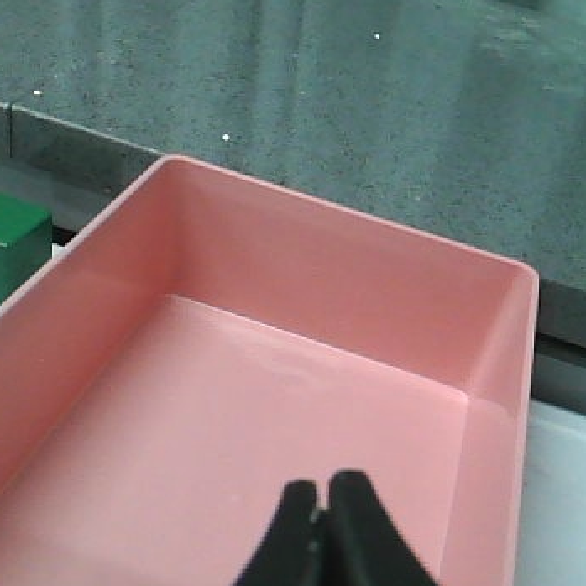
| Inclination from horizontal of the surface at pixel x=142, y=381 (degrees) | 1 degree |
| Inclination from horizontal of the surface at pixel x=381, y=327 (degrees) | 89 degrees |
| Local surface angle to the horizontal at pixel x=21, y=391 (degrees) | 85 degrees |
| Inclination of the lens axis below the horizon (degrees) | 35 degrees |
